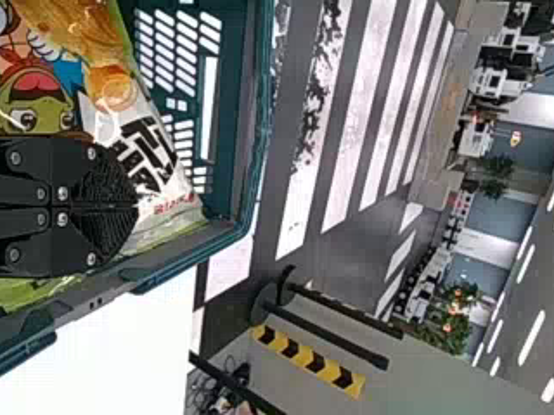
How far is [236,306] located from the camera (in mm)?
2336

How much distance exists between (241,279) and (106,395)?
1827 mm

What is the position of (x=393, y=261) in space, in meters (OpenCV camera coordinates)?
(2.151, 1.013, 7.089)

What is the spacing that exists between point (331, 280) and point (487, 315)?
429.68 inches

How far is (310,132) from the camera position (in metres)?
2.48

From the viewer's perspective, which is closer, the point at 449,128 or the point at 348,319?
the point at 348,319

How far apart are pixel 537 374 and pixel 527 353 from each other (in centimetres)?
118.7

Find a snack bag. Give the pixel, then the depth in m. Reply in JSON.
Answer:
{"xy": [30, 95], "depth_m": 0.212}

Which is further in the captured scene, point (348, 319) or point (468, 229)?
point (468, 229)

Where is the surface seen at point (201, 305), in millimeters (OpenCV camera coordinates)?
(-403, 522, 1982)

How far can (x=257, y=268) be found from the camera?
241.0cm

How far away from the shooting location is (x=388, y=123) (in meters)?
3.96

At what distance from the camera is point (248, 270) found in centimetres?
232.7

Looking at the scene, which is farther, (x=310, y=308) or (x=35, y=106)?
(x=310, y=308)

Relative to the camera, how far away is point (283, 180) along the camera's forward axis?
2.35 m

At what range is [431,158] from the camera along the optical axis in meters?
6.42

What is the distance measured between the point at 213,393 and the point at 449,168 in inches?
320.42

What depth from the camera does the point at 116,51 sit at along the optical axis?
26.5 cm
